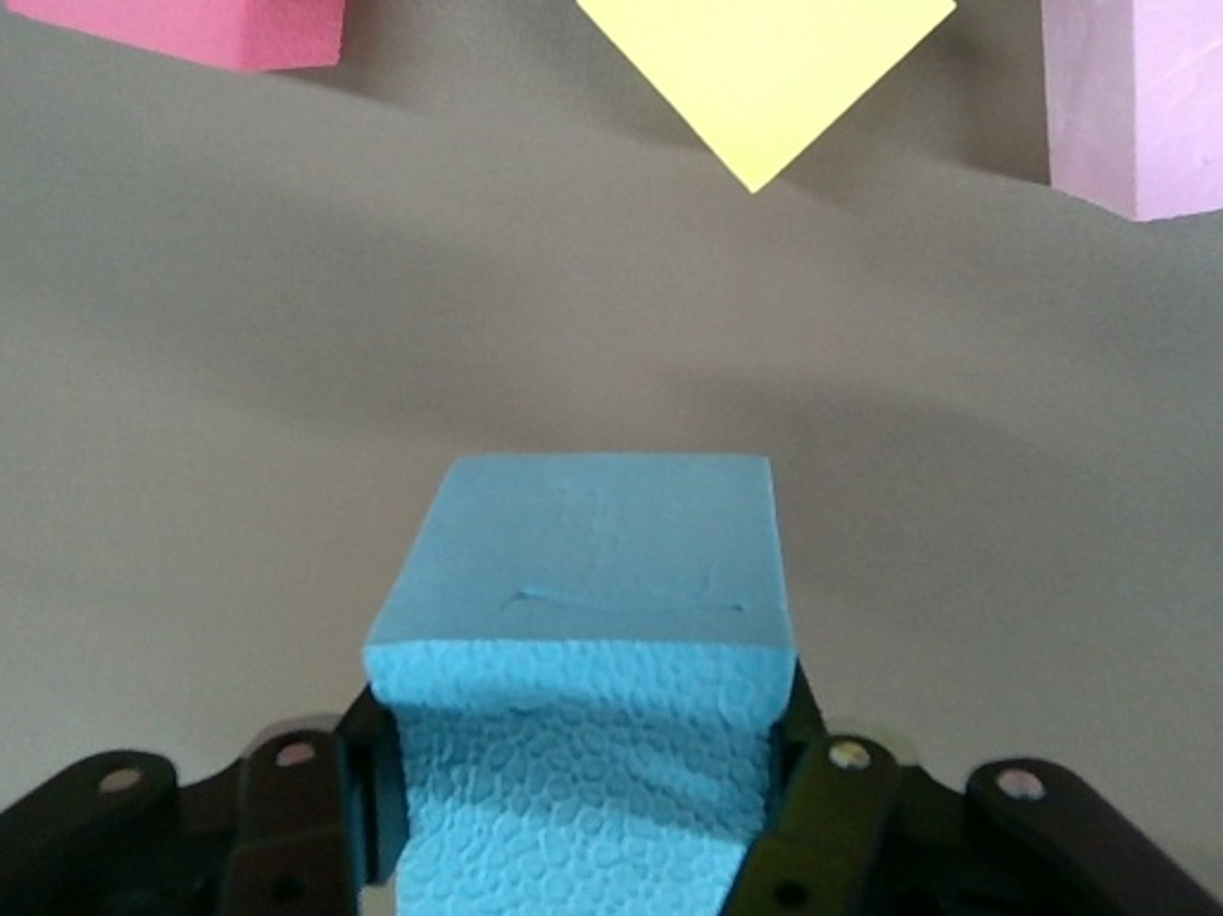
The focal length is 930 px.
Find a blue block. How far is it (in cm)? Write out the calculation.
Location: (581, 653)
Edge pixels: (372, 686), (791, 682)
Span in pixels = √((791 - 372)² + (686 - 682)²) = 419 px
Real span ≈ 5.9 cm
Depth = focal length · real span / span in pixels = 930 · 5.9 / 419 = 13.1 cm
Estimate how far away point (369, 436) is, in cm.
31.5
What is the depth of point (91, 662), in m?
0.356
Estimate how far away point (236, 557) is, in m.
0.335
